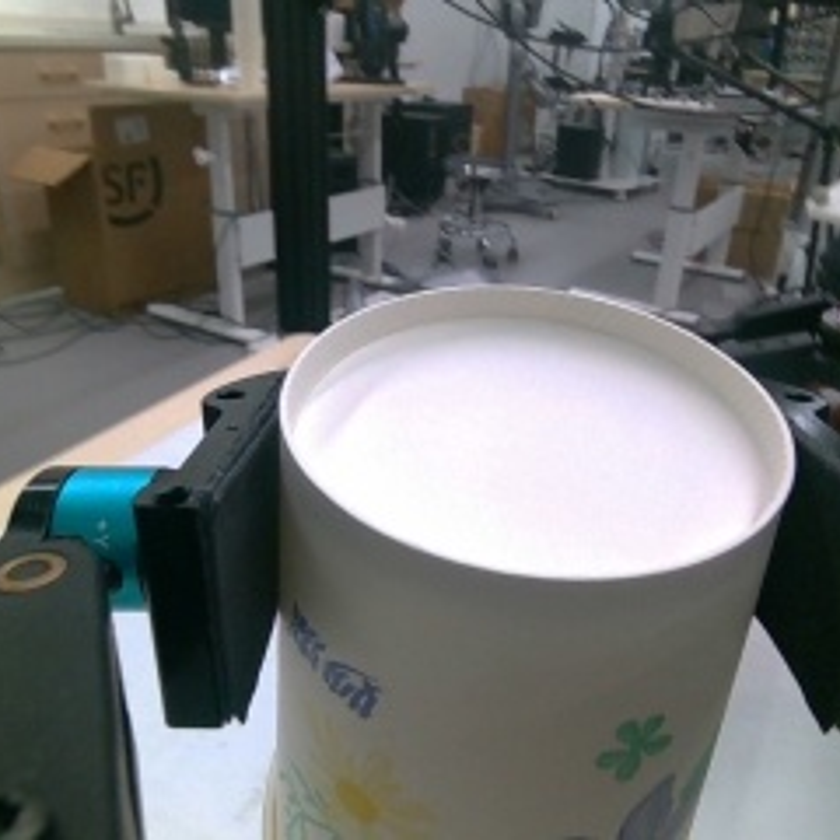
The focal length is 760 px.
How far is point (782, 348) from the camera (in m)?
0.309
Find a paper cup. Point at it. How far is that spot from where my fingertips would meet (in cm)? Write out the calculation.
Where the fingertips would meet: pixel (502, 469), depth ≈ 11.4 cm
Paper cup: pixel (537, 453), depth ≈ 8.7 cm
Forward = object depth - fingertip depth = 8.7 - 11.4 = -2.7 cm
Right of the fingertips ≈ 0.2 cm
Down from the fingertips ≈ -0.4 cm
Distance = √(forward² + right² + down²) = √((-2.7)² + 0.2² + (-0.4)²) = 2.7 cm
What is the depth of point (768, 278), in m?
3.203
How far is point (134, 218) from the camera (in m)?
2.427
